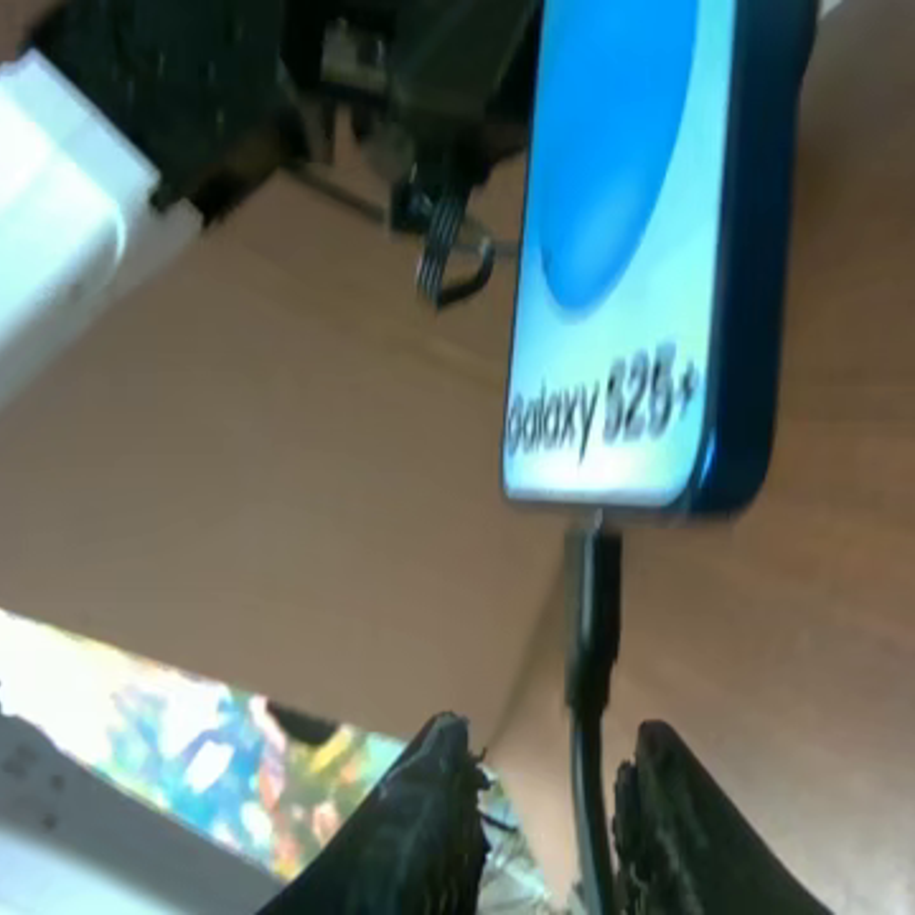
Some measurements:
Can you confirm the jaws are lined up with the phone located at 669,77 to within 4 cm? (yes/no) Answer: no
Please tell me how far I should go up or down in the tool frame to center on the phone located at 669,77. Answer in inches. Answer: 2.8 in up.
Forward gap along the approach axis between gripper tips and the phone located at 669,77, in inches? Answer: Approximately 1.4 in.
